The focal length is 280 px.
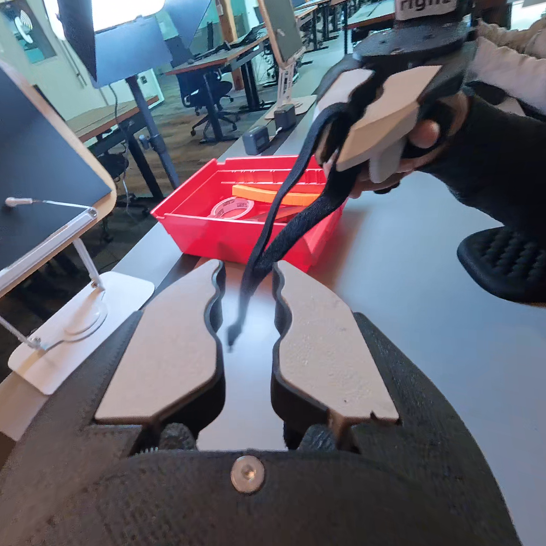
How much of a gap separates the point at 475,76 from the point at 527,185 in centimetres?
78.0

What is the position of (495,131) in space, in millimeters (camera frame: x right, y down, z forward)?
(182, -117, 254)

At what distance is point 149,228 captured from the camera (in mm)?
2124

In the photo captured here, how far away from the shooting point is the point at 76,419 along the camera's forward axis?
57mm

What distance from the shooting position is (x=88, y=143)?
1.74m

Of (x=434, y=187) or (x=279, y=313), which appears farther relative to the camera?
(x=434, y=187)

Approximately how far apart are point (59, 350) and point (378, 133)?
513 mm

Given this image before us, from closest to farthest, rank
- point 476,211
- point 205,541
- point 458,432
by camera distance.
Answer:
1. point 205,541
2. point 458,432
3. point 476,211

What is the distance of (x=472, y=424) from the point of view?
0.27 m

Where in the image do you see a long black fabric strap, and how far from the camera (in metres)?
(280,238), 0.192 metres

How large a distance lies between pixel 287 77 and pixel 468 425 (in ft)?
4.04

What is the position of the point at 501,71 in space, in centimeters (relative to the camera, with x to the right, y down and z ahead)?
(56.2, -49.9, 77.1)

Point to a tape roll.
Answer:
(232, 208)

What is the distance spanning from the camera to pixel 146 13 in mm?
533

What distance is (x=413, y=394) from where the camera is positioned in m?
0.07

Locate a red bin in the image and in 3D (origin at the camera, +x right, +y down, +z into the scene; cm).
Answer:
[205,235], at (-11.8, -6.3, 46.8)

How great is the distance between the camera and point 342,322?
0.300ft

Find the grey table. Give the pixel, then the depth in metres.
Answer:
(421,346), 0.331 metres

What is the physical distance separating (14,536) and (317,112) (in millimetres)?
228

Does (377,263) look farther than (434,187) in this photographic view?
No

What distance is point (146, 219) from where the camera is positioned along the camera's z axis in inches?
87.92
